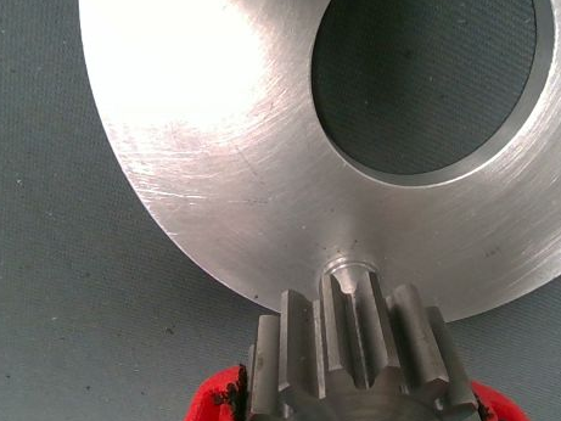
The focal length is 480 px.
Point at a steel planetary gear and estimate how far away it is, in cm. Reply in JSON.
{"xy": [363, 405], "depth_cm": 7.5}
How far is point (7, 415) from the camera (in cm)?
14.8
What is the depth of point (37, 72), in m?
0.095
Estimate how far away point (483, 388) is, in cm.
8.5
